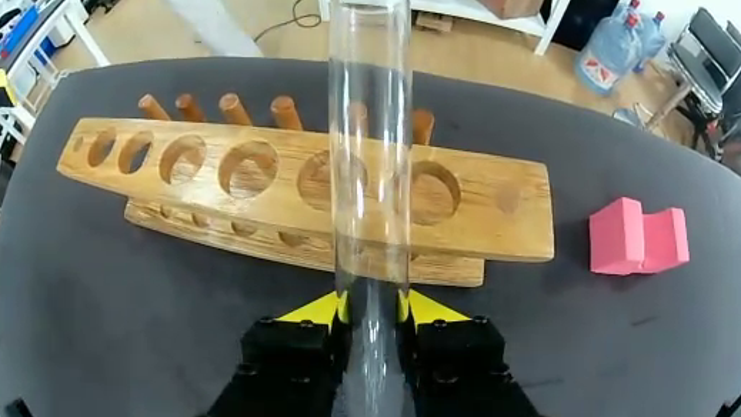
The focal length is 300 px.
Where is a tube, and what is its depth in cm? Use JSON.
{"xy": [370, 9], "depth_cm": 8.0}
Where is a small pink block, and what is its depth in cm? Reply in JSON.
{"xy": [618, 230], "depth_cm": 14.4}
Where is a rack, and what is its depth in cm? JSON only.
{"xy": [538, 29], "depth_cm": 121.8}
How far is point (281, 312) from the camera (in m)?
0.153
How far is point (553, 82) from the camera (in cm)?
126.1
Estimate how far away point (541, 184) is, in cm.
9.5
